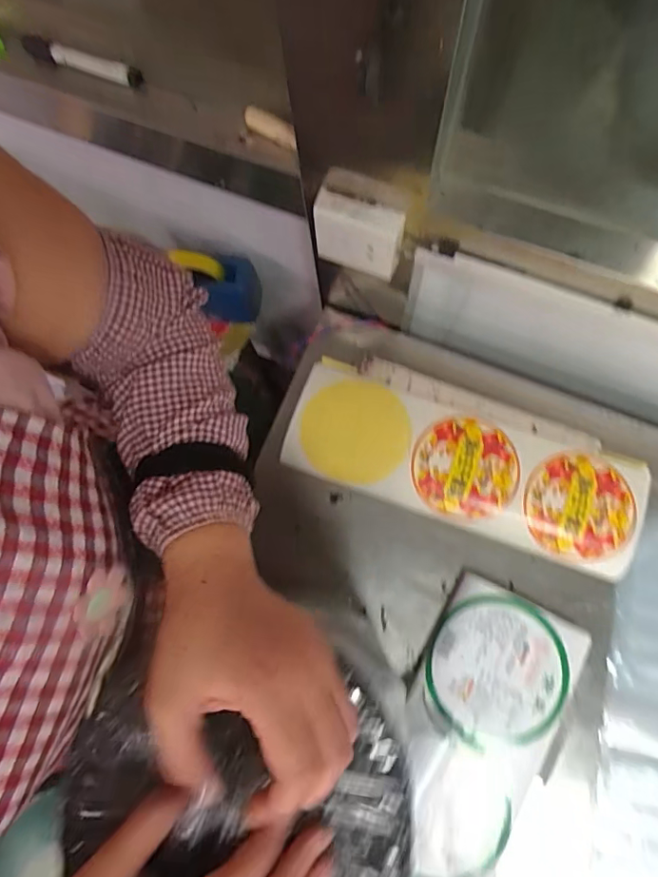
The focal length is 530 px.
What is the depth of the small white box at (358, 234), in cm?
55.5
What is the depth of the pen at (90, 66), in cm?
55.7
